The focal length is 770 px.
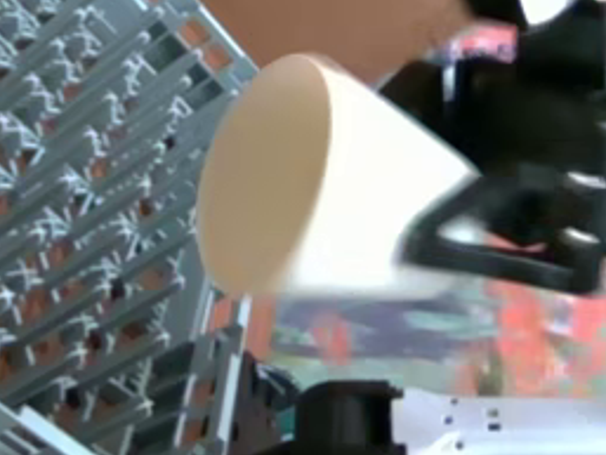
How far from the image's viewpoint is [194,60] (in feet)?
2.42

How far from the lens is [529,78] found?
0.927 ft

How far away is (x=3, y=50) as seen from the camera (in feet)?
1.97

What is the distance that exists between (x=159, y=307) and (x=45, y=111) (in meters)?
0.18

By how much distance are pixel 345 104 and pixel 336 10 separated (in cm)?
70.2

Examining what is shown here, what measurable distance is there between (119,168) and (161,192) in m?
0.04

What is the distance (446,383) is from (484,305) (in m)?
0.18

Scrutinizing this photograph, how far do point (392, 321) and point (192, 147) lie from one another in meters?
0.60

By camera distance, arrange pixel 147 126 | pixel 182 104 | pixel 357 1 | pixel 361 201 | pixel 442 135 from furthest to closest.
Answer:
1. pixel 357 1
2. pixel 182 104
3. pixel 147 126
4. pixel 442 135
5. pixel 361 201

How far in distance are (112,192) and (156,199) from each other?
0.154ft

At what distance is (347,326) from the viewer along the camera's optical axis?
4.034ft

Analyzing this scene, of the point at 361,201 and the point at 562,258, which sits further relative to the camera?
the point at 562,258

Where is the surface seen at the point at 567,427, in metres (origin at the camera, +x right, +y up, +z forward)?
(0.169, -0.127, 0.489)

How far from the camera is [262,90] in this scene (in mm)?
254

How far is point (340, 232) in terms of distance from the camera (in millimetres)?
233

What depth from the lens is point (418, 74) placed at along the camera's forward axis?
317 millimetres

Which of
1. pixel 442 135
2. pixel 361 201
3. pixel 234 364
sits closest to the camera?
pixel 361 201

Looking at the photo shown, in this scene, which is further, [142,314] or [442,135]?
[142,314]

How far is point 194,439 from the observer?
497 mm

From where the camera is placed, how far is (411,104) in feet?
1.02

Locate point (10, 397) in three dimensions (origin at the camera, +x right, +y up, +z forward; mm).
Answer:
(-176, -102, 473)

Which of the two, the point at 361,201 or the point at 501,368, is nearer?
the point at 361,201

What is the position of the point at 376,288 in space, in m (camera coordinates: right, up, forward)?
(0.024, -0.020, 0.253)
